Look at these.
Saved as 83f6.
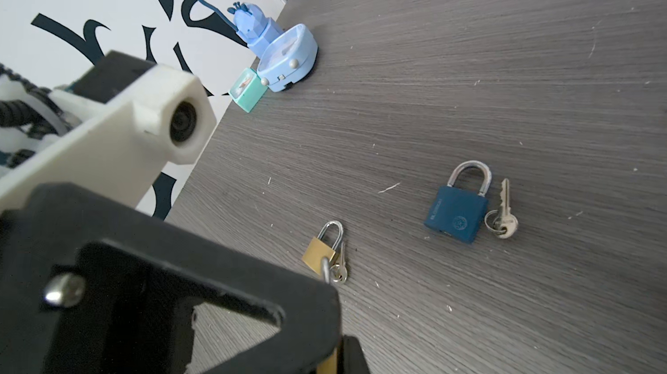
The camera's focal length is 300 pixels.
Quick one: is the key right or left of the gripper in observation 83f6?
right
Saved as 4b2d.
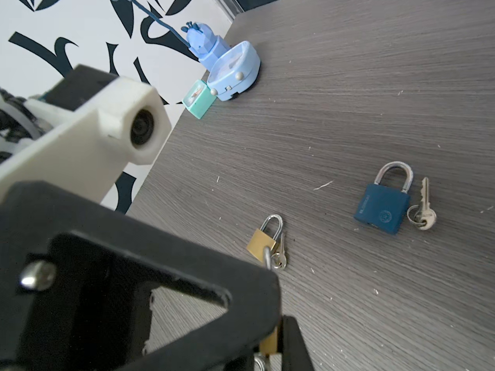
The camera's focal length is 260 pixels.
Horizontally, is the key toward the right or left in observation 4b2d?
right
